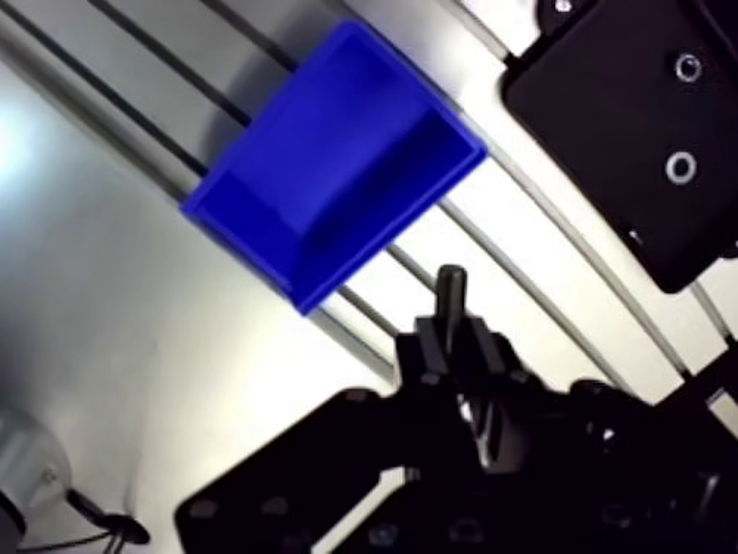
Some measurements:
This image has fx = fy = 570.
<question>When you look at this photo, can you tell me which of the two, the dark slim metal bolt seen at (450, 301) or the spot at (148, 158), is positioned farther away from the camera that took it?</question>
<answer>the spot at (148, 158)</answer>
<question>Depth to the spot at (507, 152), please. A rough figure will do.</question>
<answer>about 36 cm</answer>
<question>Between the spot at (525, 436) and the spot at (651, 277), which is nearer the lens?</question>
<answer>the spot at (525, 436)</answer>
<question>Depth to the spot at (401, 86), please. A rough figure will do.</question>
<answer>about 34 cm</answer>
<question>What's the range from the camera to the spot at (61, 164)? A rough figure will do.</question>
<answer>about 37 cm</answer>
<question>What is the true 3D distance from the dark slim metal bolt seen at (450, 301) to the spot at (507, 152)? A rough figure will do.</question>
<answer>about 22 cm</answer>
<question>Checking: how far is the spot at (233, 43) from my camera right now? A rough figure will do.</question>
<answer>about 34 cm</answer>
